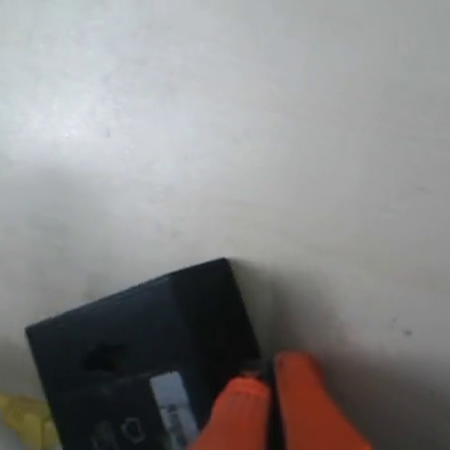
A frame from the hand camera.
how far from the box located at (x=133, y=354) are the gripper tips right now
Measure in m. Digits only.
0.033
